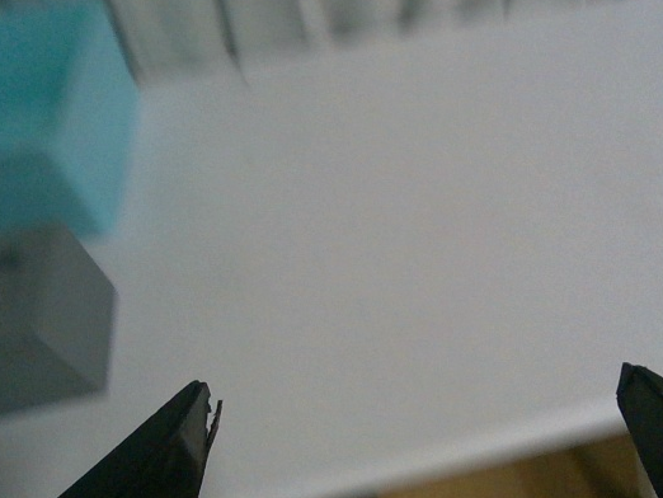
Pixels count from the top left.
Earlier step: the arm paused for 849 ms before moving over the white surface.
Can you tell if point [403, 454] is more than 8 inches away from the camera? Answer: Yep
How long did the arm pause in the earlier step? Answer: 849 ms
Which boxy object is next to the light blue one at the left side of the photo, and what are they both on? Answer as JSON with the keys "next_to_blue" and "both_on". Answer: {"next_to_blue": "grey boxy object", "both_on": "white surface"}
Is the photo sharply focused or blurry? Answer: The photo is blurry, with soft edges on most of what is in view.
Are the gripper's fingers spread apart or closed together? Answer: Spread apart
